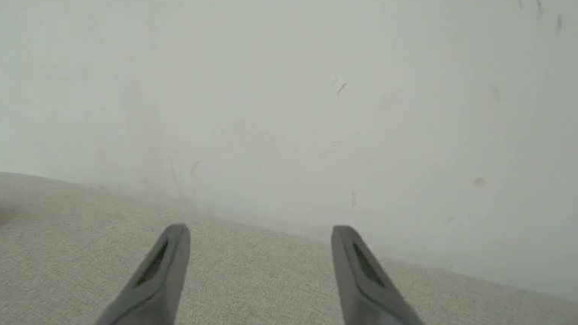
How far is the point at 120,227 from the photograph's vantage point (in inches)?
13.80

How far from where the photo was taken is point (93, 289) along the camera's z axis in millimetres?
244

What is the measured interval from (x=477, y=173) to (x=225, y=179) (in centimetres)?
29.8

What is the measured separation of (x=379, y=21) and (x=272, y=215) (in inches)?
9.89

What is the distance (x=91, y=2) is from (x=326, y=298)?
19.60 inches

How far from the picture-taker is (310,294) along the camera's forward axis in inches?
9.93

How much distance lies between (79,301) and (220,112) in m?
0.300

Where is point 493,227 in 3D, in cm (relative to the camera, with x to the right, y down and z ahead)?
(21.0, 6.7, 38.9)

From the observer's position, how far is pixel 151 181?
558 mm

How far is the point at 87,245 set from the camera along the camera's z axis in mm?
312

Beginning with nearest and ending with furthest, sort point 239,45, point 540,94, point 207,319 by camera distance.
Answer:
point 207,319 → point 540,94 → point 239,45

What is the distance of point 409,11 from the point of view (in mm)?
380

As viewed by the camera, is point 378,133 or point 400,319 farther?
point 378,133

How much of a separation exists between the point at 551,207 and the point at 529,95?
10.9 cm

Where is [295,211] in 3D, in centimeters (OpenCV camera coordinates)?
(0.8, 6.3, 47.4)

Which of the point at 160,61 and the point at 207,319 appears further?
the point at 160,61

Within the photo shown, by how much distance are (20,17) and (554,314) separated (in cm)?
73.9

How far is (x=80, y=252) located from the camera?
29.7cm

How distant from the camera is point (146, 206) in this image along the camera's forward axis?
0.408m

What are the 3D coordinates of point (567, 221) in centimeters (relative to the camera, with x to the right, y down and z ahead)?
(26.5, 5.7, 36.3)

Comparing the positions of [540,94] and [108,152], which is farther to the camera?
[108,152]

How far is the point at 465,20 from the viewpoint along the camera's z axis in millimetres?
365

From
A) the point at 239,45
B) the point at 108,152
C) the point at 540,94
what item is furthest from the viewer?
the point at 108,152
